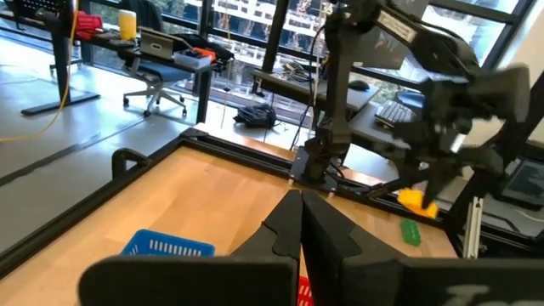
How should I move, left or right, to get my gripper in line with the yellow block at <410, 195>?
Answer: Right.
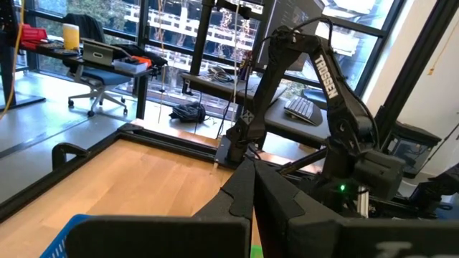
How should I move, left or right, to get my gripper in line with the blue basket at <54, 246>?
Answer: Left.
